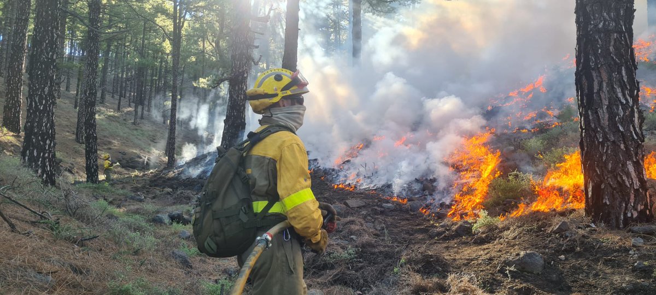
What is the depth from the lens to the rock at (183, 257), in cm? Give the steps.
Edges: (173, 250), (192, 267)
True span across the view ≈ 34.3 cm
Span in pixels = √((192 - 173)² + (267 - 250)²) = 25 px
Focal length ≈ 380 px
Distance from the camera = focal length × true span / span in pixels = 380 × 34.3 / 25 = 521.4 cm
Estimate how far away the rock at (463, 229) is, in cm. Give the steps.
Edges: (452, 230), (472, 230)
True span across the view ≈ 33.0 cm
Span in pixels = 472 - 452 = 20 px
Distance from the camera = focal length × true span / span in pixels = 380 × 33.0 / 20 = 627.0 cm
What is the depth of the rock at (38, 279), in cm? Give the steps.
Edges: (24, 273), (53, 280)
True span across the view ≈ 23.8 cm
Span in pixels = √((53 - 24)² + (280 - 273)²) = 30 px
Distance from the camera = focal length × true span / span in pixels = 380 × 23.8 / 30 = 301.5 cm
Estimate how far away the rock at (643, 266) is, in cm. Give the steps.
Edges: (633, 263), (654, 266)
True span across the view ≈ 20.9 cm
Span in pixels = √((654 - 633)² + (266 - 263)²) = 21 px
Distance from the camera = focal length × true span / span in pixels = 380 × 20.9 / 21 = 378.2 cm
